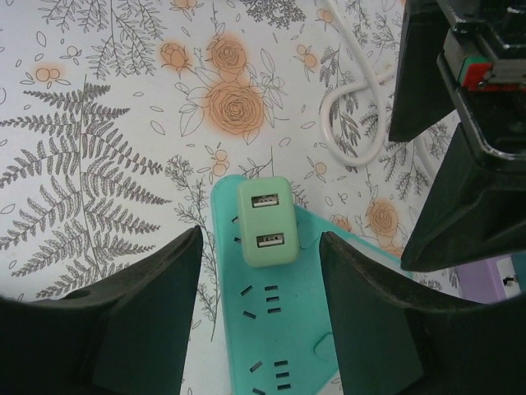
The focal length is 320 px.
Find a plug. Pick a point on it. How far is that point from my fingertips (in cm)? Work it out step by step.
Where the fingertips would meet: at (260, 237), depth ≈ 14.9 cm
Plug: at (267, 223), depth ≈ 14.6 cm
Forward = object depth - fingertip depth = 14.6 - 14.9 = -0.3 cm
Right of the fingertips ≈ 0.3 cm
Down from the fingertips ≈ -0.7 cm
Total distance = √(forward² + right² + down²) = √((-0.3)² + 0.3² + (-0.7)²) = 0.8 cm
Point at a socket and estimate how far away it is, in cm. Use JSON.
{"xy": [271, 337], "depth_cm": 18.1}
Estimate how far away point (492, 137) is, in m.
0.081
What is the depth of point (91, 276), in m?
0.193
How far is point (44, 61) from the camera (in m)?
0.206
